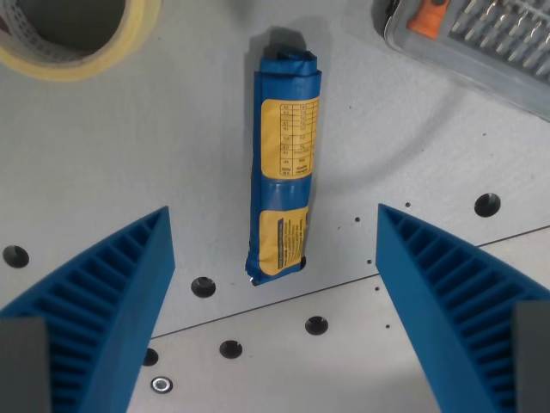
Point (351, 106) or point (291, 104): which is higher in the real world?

It's point (291, 104).

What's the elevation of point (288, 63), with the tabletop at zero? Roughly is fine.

Its height is 28 millimeters.

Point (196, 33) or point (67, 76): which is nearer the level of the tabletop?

Point (196, 33) is lower.

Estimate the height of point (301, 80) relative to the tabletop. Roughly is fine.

It's 32 millimeters up.

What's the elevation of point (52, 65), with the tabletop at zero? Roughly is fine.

It's 50 millimeters up.

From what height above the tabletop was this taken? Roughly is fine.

The camera is at 325 millimeters.

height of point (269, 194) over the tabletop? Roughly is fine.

Its height is 29 millimeters.

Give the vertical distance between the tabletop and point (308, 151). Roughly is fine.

It's 26 millimeters up.

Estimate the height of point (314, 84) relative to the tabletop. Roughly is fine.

It's 28 millimeters up.

